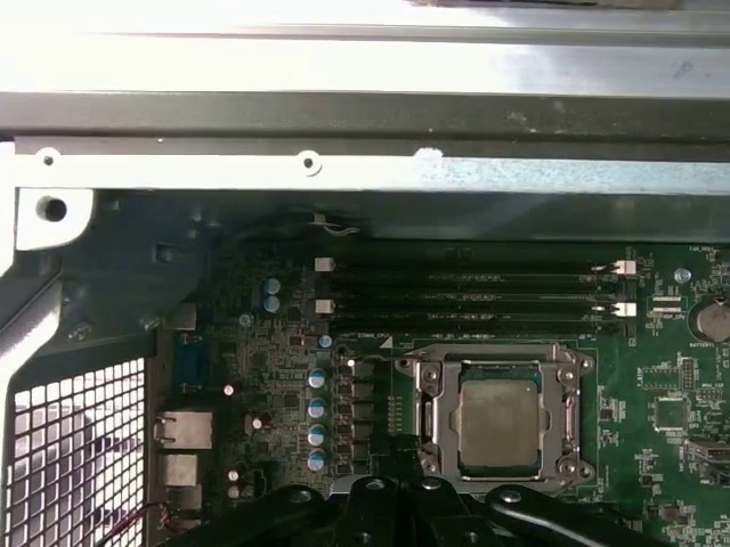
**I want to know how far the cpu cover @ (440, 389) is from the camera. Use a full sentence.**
From where the picture was taken, the cpu cover @ (440, 389) is about 9.0 in away.

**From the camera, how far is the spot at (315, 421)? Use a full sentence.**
The range from the camera to the spot at (315, 421) is 9.1 in.

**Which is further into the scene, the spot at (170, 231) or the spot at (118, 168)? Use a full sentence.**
For the spot at (170, 231) versus the spot at (118, 168), the deeper object is the spot at (170, 231).

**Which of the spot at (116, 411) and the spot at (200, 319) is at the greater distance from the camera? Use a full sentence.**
Seen from the camera, of the spot at (116, 411) and the spot at (200, 319) the further one is the spot at (200, 319).

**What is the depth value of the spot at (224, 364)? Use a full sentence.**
The image puts the spot at (224, 364) at a depth of 9.2 in.

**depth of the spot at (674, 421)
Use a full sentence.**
The depth of the spot at (674, 421) is 9.2 in.

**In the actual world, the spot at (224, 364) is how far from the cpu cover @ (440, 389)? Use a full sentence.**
Going straight from the spot at (224, 364) to the cpu cover @ (440, 389) covers 4.4 in.

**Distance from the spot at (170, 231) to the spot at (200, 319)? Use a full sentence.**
The real-world distance between the spot at (200, 319) and the spot at (170, 231) is approximately 3.5 in.

